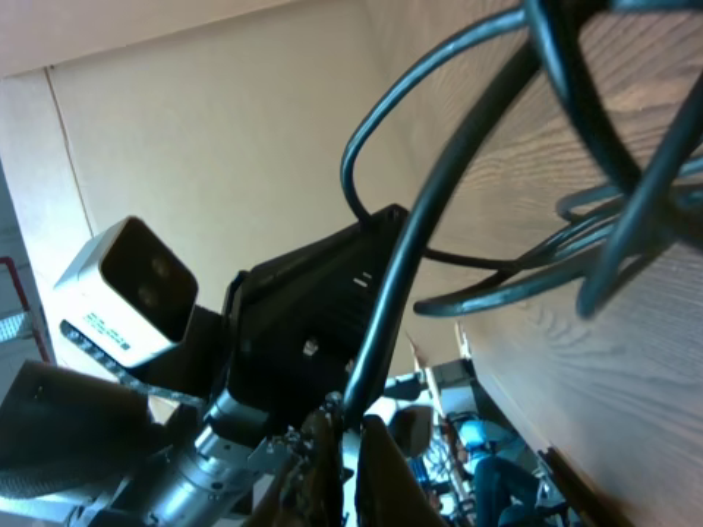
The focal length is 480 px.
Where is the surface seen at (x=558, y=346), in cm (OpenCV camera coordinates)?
(20.1, 8.0, 45.8)

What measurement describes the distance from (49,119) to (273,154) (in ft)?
1.463

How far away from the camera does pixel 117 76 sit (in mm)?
938

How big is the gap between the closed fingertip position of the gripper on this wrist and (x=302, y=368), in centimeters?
9.5

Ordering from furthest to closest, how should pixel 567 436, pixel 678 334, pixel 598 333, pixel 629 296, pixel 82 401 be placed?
pixel 567 436 → pixel 598 333 → pixel 629 296 → pixel 678 334 → pixel 82 401

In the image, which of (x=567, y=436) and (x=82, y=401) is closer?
(x=82, y=401)

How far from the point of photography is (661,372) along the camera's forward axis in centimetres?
29.4

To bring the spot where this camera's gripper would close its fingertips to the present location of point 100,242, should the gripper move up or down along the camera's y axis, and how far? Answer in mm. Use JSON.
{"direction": "up", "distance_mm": 42}

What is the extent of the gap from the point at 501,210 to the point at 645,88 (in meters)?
0.272

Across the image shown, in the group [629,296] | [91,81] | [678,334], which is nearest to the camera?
[678,334]

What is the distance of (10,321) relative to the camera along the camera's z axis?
9.061 ft

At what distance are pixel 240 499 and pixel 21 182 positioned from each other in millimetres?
993

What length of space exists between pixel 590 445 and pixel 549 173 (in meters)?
0.274

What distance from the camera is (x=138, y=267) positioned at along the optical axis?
6.87 inches

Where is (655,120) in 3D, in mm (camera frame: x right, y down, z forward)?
(151, -71, 233)

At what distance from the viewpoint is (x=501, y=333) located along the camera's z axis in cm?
67.0

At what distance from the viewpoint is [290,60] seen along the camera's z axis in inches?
37.91

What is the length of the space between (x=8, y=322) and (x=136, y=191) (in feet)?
7.897

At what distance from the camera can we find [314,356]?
0.189 meters

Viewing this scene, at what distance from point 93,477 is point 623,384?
346mm

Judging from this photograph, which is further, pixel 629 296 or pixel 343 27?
pixel 343 27

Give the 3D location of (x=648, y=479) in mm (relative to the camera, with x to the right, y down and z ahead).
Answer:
(226, 165, 358)

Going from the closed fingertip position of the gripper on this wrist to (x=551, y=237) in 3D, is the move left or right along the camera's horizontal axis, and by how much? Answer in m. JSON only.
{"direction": "right", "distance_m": 0.158}

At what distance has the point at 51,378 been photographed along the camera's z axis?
210mm

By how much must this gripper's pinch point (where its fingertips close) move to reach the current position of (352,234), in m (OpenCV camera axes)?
(-0.001, -0.046, 0.095)

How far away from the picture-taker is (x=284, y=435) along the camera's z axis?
0.575ft
